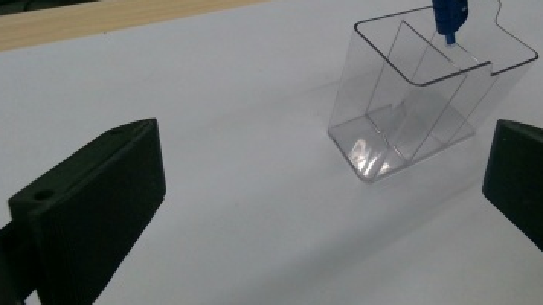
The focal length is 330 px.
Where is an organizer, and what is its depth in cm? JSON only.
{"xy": [424, 86], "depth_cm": 17.3}
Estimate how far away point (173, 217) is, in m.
0.22
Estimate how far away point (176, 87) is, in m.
0.29
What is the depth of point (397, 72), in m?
0.18
